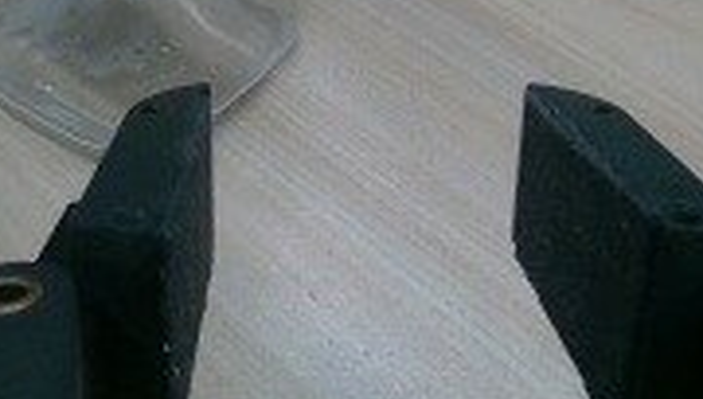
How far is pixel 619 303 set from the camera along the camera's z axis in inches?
3.24

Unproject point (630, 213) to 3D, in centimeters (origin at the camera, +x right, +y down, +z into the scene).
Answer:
(2.5, 0.1, 7.9)

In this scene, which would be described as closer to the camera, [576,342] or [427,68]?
[576,342]

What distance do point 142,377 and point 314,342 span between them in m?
0.086

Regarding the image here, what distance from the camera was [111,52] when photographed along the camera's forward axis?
0.612 feet

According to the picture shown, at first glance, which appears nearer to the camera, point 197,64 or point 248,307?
point 248,307

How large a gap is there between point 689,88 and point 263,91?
10.7 cm

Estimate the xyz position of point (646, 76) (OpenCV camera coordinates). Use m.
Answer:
(0.074, -0.031, 0.217)

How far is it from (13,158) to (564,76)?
13.2cm

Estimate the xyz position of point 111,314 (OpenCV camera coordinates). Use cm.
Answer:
(-2.1, 1.0, 7.5)

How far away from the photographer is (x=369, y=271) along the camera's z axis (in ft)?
0.565

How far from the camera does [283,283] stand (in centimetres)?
16.8

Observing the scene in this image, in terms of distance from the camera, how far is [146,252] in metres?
0.073

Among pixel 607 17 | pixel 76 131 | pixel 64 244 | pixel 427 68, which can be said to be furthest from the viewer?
pixel 607 17

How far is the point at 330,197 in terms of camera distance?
0.182 meters

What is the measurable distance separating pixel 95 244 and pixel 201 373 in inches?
3.40

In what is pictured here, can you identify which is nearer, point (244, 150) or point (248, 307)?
point (248, 307)

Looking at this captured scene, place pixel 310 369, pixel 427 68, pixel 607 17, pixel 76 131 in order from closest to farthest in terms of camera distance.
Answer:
pixel 310 369 < pixel 76 131 < pixel 427 68 < pixel 607 17

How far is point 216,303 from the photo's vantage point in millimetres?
163

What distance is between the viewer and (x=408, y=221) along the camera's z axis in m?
0.181

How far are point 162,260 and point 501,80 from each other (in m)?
0.150

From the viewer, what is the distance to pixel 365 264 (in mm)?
173

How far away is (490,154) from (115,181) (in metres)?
0.127
